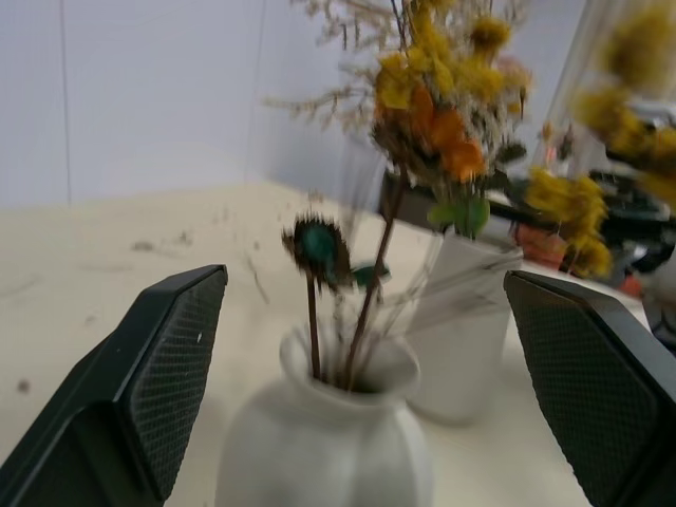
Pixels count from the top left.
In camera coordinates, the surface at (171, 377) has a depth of 70 mm.
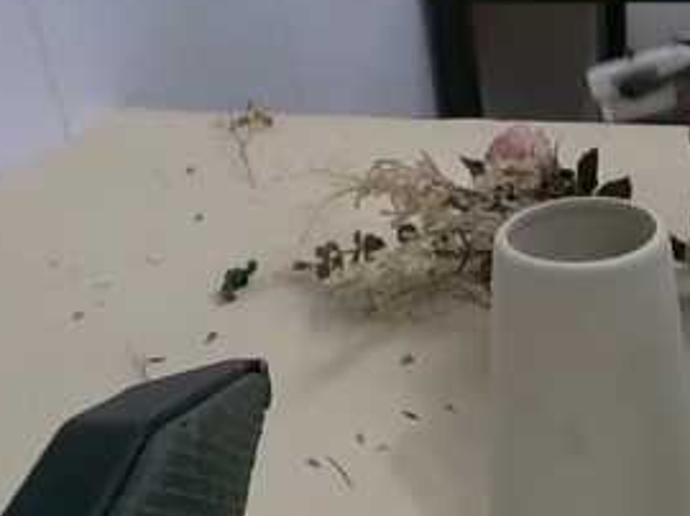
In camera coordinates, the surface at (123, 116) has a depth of 973 mm.
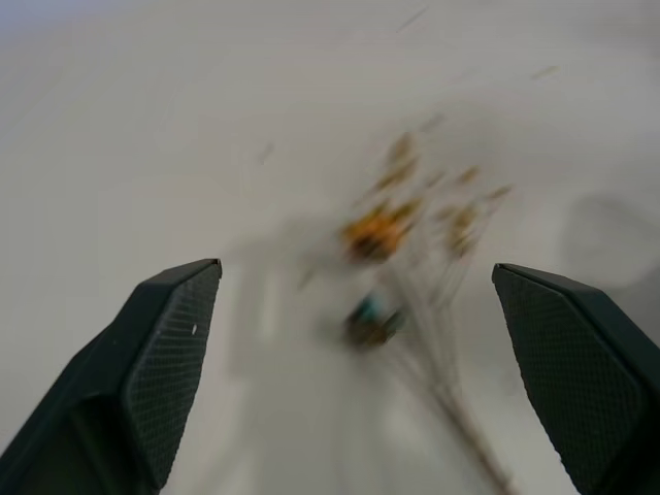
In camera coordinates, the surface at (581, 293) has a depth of 77 mm.
